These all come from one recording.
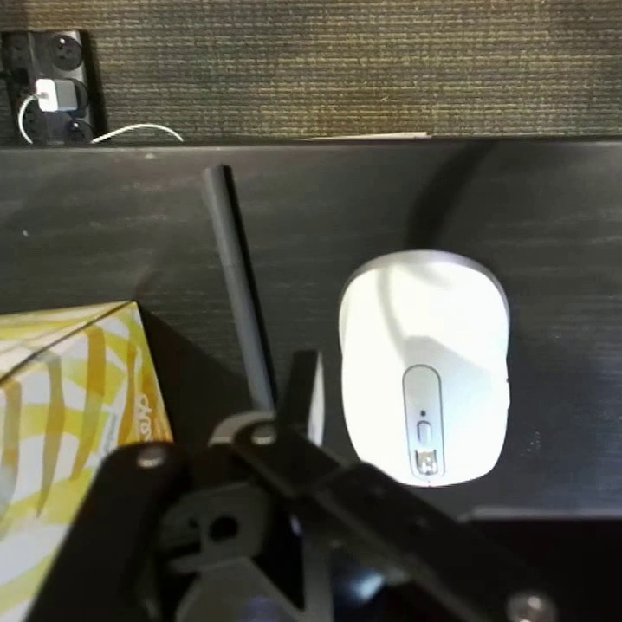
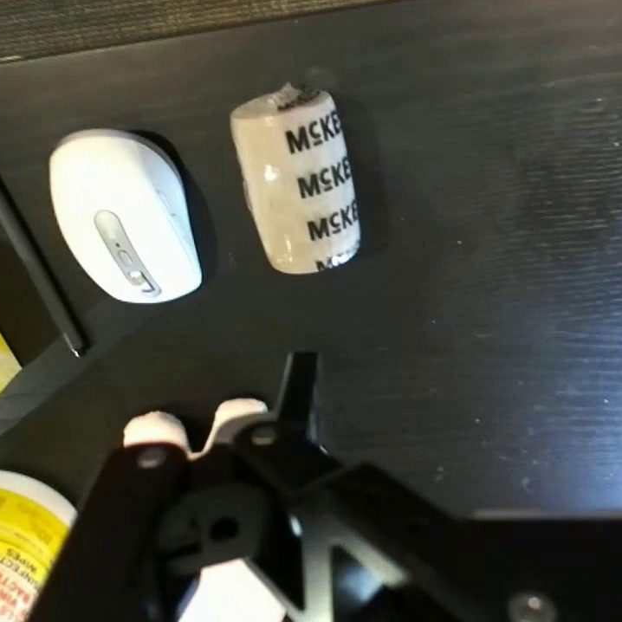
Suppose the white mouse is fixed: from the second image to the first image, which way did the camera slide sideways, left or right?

Left.

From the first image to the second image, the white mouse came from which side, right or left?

Right.

